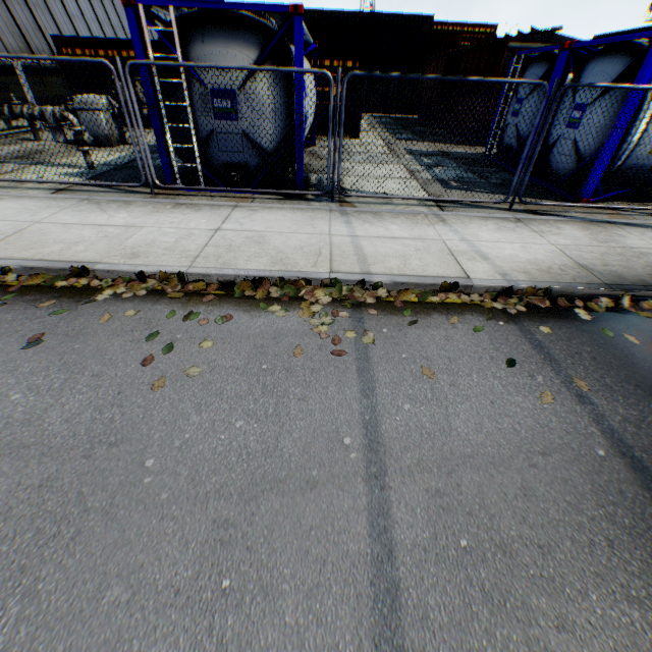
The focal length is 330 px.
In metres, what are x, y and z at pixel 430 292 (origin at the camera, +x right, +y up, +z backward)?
(1.38, 0.44, -4.31)

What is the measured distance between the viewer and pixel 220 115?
627 centimetres

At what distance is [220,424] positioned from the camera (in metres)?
2.63

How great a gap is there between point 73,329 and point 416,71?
30.6 m

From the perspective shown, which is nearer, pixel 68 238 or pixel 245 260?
pixel 245 260

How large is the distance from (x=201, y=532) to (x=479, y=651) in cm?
162

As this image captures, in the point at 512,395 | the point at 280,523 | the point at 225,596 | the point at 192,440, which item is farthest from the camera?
the point at 512,395

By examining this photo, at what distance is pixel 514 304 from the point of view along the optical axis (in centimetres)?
428

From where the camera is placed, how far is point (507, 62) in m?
12.4

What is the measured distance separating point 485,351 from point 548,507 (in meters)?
1.60

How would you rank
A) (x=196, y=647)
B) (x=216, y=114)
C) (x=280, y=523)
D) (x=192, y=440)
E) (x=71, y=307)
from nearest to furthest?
(x=196, y=647), (x=280, y=523), (x=192, y=440), (x=71, y=307), (x=216, y=114)

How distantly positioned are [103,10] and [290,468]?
99.9 feet

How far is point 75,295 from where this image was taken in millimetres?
4027

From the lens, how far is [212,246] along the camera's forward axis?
4.88 m

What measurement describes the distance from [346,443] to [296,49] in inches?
258

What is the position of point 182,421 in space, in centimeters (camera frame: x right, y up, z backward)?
(-116, -77, -264)

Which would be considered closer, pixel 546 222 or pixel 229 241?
pixel 229 241

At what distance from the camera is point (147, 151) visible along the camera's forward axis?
249 inches

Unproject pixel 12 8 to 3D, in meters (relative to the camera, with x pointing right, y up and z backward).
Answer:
(-13.75, 13.92, -14.30)

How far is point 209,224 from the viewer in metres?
5.57

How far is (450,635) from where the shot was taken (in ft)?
5.49

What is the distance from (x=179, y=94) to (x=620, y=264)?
809 centimetres

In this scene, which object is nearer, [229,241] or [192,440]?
[192,440]
